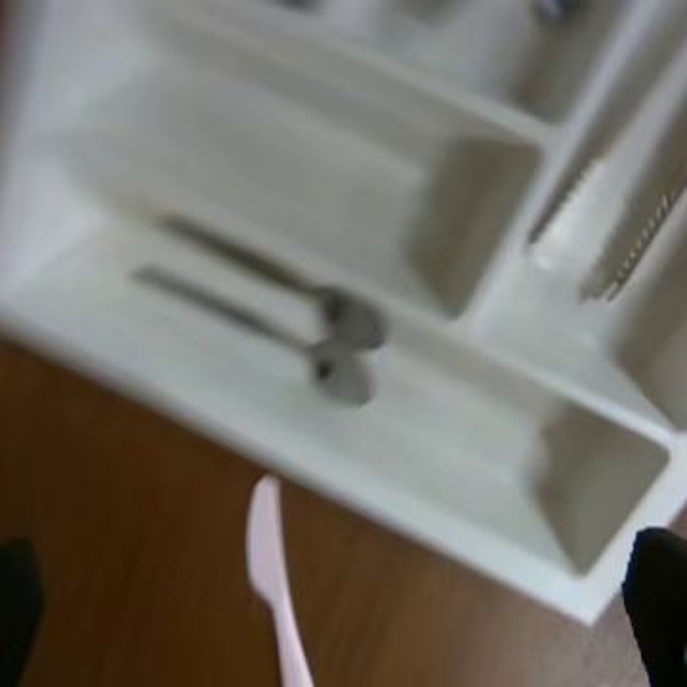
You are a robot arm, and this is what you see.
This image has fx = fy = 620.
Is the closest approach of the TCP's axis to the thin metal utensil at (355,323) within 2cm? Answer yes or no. No.
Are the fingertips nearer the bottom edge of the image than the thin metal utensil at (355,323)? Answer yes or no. Yes.
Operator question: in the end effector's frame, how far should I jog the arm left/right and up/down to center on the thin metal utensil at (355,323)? 0.9cm right, then 4.9cm down.
